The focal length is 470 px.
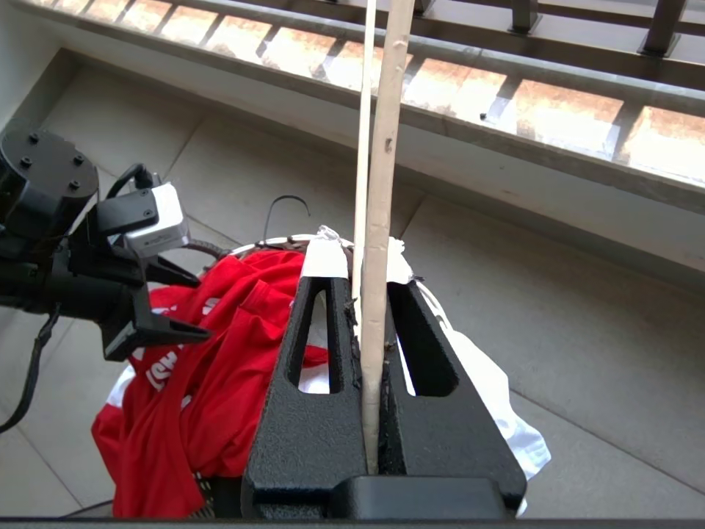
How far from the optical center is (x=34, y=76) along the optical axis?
126.5cm

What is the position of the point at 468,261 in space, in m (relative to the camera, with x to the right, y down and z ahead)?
(0.187, -0.005, 0.798)

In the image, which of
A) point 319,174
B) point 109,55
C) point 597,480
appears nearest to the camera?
point 597,480

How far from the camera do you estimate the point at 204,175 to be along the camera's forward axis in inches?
41.18

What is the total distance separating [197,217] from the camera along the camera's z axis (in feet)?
3.360

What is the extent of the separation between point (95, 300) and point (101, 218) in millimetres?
61

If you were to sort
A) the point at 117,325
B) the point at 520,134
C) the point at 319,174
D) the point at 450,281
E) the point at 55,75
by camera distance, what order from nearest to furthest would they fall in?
the point at 117,325
the point at 520,134
the point at 450,281
the point at 319,174
the point at 55,75

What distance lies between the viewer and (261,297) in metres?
0.432

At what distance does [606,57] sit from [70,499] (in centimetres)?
112.4

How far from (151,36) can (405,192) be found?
1.766ft

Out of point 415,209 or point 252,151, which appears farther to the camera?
point 252,151

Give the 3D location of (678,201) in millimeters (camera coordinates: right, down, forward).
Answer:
(317, -61, 491)

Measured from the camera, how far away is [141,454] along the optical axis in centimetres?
42.8

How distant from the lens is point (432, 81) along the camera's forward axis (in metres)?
0.595

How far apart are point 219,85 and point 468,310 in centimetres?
61.6

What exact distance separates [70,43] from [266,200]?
0.782 metres

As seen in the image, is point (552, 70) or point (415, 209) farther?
point (415, 209)

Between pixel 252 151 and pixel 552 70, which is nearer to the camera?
pixel 552 70

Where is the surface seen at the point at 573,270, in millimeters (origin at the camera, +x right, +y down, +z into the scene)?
(327, 9, 737)

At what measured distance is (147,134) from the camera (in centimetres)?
115.3

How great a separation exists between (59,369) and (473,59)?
3.351 feet

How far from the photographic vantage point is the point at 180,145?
110.1cm

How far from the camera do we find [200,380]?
42.6 centimetres
